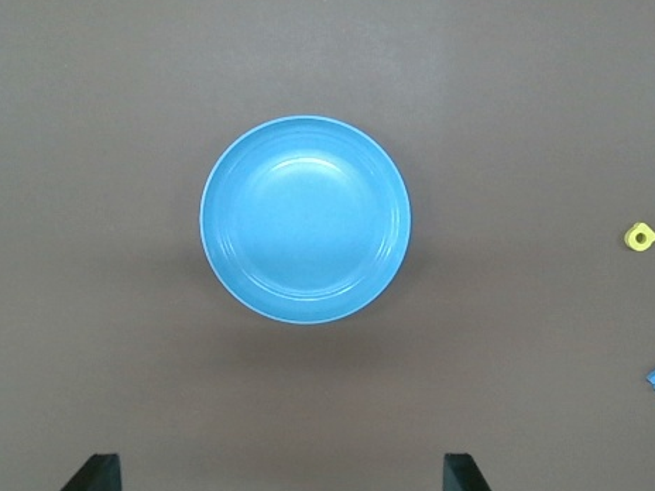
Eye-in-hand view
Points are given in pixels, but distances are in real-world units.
what is distance between the point at 421,292 and the point at 144,106
Round it. 32cm
So how far away from us is the point at 268,203 in this picture? Round it. 53cm
How far is the point at 315,229 from me, looking through this camera? Round it. 53cm
From the camera, how far is the point at 55,422? Round it. 57cm
